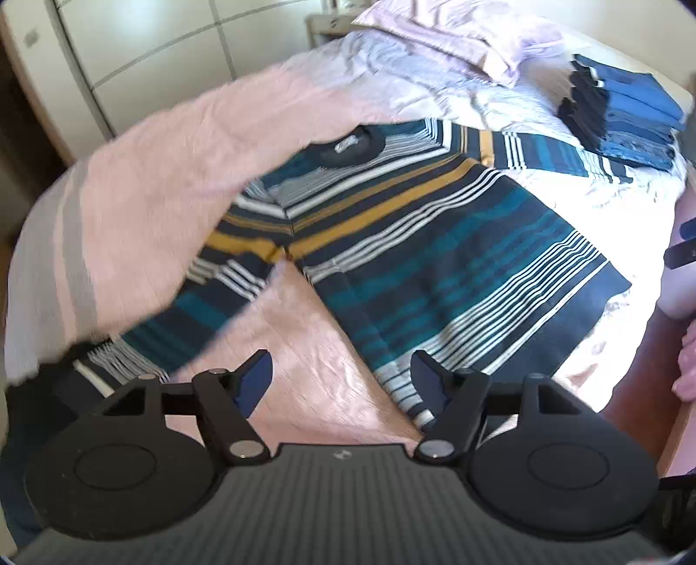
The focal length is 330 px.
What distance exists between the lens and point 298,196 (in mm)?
591

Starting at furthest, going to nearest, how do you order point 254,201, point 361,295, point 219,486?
point 254,201
point 361,295
point 219,486

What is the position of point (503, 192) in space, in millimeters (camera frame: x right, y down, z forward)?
(279, -159, 515)

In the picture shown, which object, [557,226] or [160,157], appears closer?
[557,226]

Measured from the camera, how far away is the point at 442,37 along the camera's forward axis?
2.798 ft

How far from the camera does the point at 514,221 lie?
0.484m

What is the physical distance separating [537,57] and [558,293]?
0.973m

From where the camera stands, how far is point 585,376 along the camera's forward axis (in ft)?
1.088

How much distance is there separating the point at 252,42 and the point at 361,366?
6.704 ft

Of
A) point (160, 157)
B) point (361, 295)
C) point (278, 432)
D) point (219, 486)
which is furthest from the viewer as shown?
point (160, 157)

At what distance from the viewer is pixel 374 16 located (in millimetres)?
1012

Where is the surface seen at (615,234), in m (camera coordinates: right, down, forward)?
(0.518, -0.090, 0.460)

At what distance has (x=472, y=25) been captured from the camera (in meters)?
0.767

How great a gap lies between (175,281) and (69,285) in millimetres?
307

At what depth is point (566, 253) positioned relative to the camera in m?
0.436

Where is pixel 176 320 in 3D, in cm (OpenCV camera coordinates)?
(-25.9, 5.8, 43.9)

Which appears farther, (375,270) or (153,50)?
(153,50)

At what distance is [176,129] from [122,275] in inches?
22.50

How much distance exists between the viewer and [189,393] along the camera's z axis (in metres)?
0.084

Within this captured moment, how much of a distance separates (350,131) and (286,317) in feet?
1.554

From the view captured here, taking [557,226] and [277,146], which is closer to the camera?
[557,226]

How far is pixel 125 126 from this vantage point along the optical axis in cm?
140.0

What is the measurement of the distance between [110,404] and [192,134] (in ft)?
3.169
